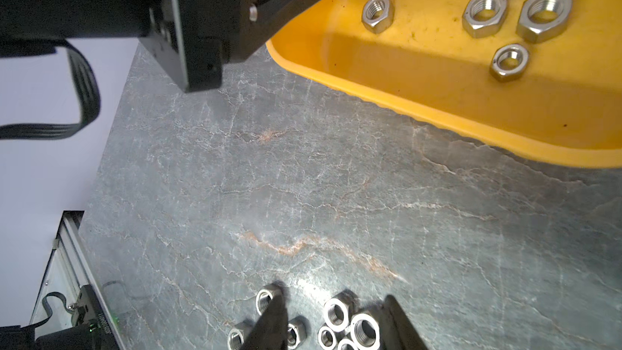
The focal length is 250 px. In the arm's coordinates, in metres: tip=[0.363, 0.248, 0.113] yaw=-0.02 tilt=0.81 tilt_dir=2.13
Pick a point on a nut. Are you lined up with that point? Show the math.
Nut: at (546, 8)
Going straight down, the gripper lands at: (400, 270)
Gap right in the picture ≈ 0.097 m
Gap up in the picture ≈ 0.149 m
Picture right, in the arm's axes = (cos(yaw), sin(yaw)) = (cos(-0.02), sin(-0.02)) = (1.000, -0.020)
Picture up, in the arm's axes = (-sin(yaw), cos(yaw)) = (0.020, 1.000)
Move = gap right × picture right + gap up × picture up = 0.097 × (1.000, -0.020) + 0.149 × (0.020, 1.000) = (0.100, 0.147) m
New position = tip + move = (0.363, 0.248) + (0.100, 0.147) = (0.463, 0.395) m
Distance to move = √(0.100² + 0.147²) = 0.178 m
Lined up (within 0.02 m)? 0.178 ≥ 0.02, so no
